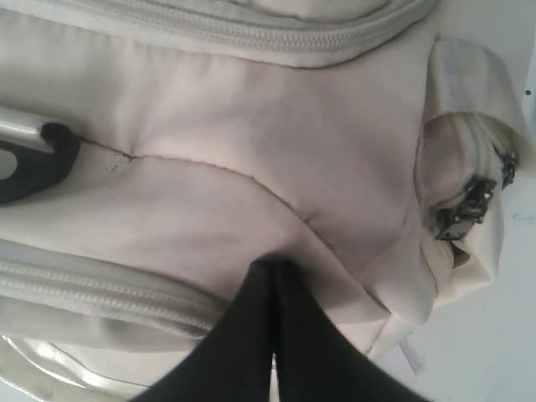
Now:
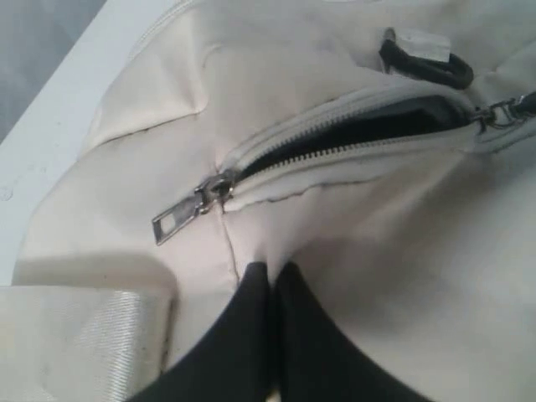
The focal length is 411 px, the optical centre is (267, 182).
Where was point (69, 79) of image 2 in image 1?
out of view
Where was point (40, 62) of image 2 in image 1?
out of view
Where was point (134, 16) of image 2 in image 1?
out of view
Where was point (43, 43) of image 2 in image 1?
out of view
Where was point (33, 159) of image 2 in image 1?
out of view
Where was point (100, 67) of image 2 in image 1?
out of view
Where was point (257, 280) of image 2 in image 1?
on the gripper
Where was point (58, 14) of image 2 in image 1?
out of view
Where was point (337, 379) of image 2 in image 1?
on the gripper
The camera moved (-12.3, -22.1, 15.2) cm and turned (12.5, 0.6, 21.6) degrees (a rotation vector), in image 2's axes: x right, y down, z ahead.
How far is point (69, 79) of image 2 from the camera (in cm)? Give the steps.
Same point in image 1: out of view, so can't triangulate
Depth ≈ 35.1 cm
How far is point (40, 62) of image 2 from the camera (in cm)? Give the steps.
Same point in image 1: out of view, so can't triangulate
Depth ≈ 41.8 cm
